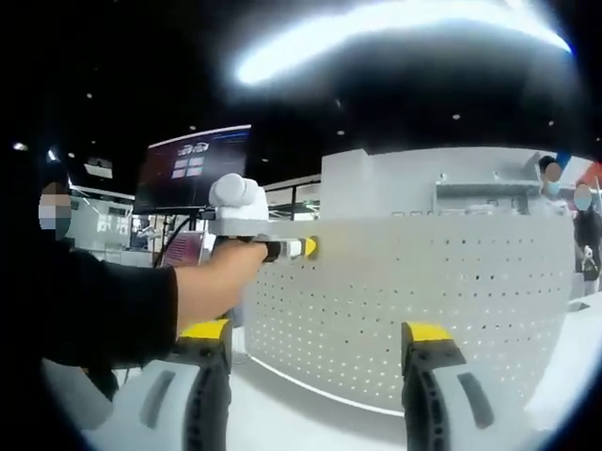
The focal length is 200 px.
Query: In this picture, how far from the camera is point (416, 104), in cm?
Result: 176.2 cm or so.
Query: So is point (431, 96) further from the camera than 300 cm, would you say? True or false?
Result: false
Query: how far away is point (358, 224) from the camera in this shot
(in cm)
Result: That's 32.1 cm.
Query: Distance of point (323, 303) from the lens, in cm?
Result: 34.4 cm.
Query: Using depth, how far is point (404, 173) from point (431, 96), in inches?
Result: Approximately 47.1 in.
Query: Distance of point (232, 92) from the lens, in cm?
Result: Looks like 193.1 cm.
